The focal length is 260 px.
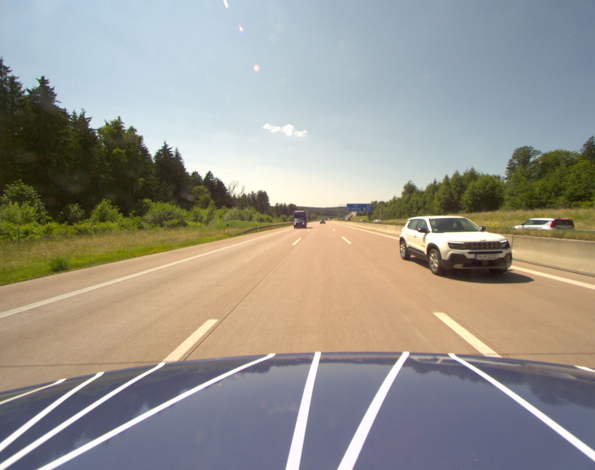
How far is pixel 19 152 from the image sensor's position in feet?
153

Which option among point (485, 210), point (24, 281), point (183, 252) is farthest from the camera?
point (485, 210)

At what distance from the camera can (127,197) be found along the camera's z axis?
173 ft

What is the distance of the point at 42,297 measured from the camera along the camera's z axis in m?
6.80

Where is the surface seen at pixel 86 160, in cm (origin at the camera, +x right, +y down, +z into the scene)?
(-3591, -1288, 4735)

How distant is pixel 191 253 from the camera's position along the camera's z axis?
48.2ft

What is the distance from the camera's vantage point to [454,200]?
6655cm

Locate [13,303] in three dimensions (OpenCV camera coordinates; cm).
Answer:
(-618, 149, 634)

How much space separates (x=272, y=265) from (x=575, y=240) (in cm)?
935

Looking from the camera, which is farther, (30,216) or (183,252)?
(30,216)

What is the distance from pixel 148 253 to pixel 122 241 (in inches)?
305

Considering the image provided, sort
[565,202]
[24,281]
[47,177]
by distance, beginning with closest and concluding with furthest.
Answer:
[24,281] < [565,202] < [47,177]

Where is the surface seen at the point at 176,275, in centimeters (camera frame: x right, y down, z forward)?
(-381, 128, 871)

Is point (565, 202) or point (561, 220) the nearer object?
point (561, 220)

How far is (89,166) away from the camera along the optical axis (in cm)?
4749

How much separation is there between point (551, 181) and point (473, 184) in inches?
633

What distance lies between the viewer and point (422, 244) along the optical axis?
364 inches

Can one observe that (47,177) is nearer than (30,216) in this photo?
No

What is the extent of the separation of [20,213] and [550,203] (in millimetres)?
70865

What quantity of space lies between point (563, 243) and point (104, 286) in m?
13.0

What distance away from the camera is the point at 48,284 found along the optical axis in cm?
822

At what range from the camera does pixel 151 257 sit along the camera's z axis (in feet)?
44.6

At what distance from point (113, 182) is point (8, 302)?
171 ft
